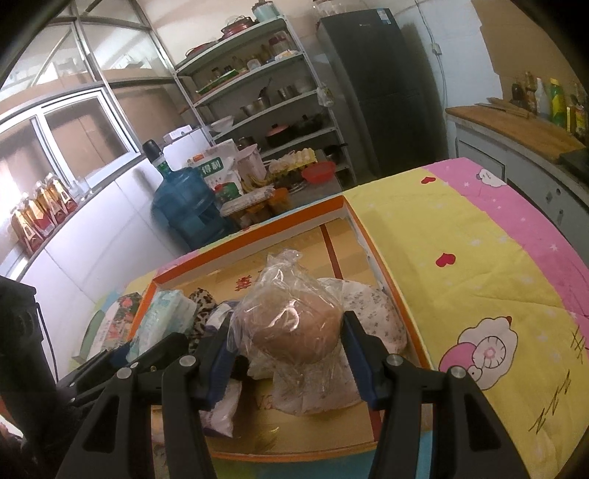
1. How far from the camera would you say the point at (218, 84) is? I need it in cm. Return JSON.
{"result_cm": 133.1}
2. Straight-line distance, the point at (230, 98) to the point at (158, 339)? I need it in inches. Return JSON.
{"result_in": 85.2}
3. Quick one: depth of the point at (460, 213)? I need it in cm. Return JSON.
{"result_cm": 18.5}
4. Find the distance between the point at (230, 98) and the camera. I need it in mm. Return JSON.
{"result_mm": 1626}
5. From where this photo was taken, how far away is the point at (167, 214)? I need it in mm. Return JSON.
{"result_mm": 928}
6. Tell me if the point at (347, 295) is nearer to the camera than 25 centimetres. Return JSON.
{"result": true}
